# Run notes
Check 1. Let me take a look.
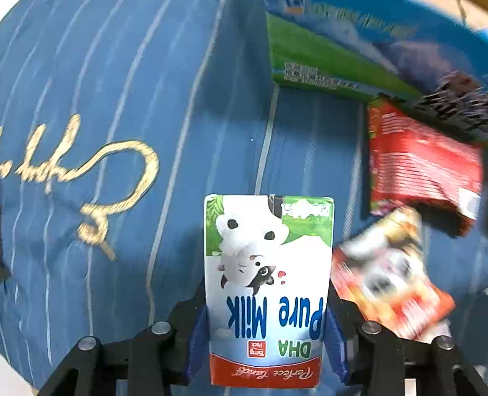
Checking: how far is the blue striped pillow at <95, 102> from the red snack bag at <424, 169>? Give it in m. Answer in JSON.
{"estimate_m": 0.276}
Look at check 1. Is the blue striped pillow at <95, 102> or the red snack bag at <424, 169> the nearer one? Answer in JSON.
{"estimate": "red snack bag"}
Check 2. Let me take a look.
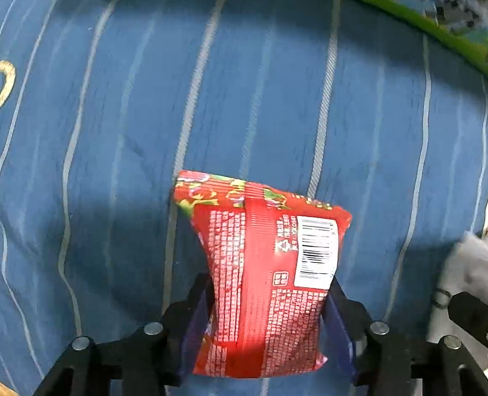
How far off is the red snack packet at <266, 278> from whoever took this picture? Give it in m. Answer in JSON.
{"estimate_m": 0.093}
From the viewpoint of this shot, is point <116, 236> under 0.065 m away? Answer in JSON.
{"estimate": false}
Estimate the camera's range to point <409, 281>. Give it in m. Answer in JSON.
{"estimate_m": 0.119}
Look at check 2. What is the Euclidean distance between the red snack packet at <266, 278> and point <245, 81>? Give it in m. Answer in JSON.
{"estimate_m": 0.083}
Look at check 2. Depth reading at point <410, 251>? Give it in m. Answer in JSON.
{"estimate_m": 0.117}
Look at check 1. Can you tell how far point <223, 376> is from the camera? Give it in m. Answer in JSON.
{"estimate_m": 0.088}
